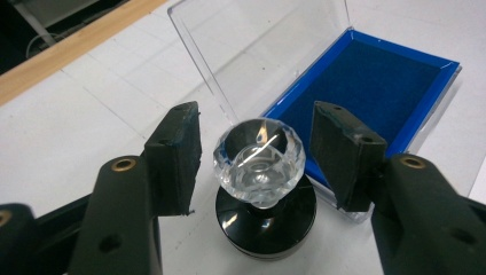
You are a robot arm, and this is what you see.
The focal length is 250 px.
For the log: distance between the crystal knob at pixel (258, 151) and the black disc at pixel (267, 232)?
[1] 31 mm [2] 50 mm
2
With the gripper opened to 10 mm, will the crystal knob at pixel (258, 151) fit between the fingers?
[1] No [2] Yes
1
